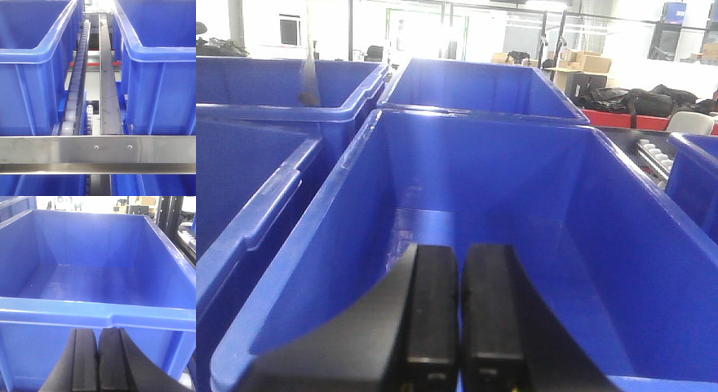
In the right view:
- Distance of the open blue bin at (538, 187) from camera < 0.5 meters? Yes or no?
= No.
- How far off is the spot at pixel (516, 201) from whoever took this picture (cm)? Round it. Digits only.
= 67
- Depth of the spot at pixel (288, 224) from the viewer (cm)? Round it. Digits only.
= 41
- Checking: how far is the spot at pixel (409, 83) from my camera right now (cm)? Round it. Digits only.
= 101
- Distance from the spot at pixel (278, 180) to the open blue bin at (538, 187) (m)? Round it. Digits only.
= 0.41
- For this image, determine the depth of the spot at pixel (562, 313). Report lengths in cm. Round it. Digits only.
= 49
